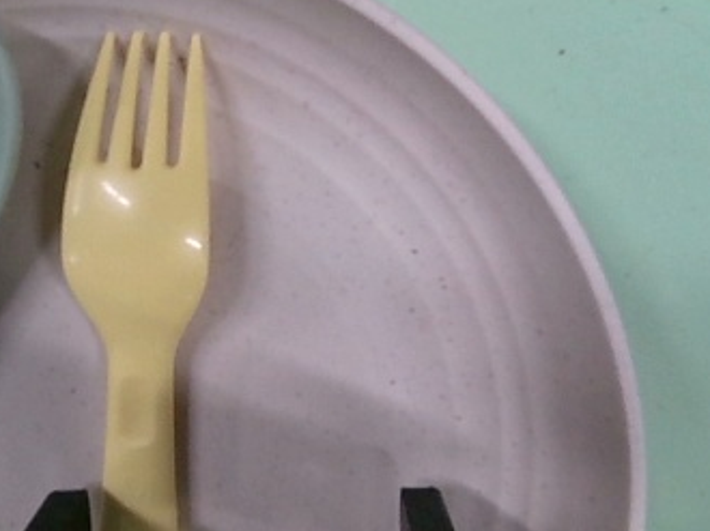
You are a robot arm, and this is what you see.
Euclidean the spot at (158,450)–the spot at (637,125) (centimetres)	10.9
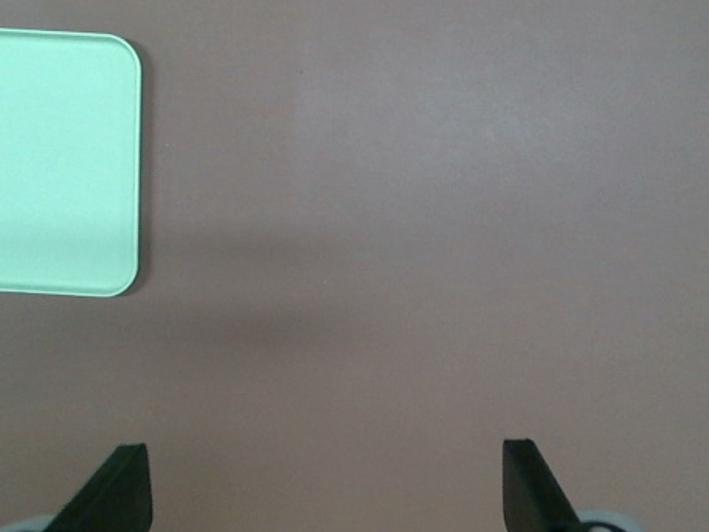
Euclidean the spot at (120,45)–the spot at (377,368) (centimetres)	42.1
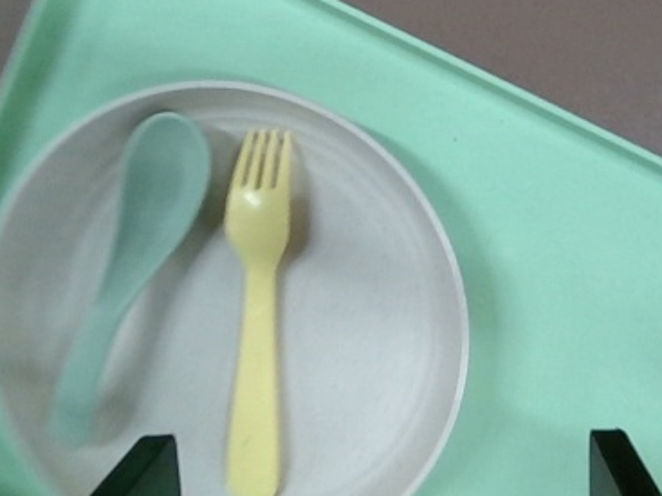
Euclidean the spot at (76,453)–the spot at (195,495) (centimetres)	5.4
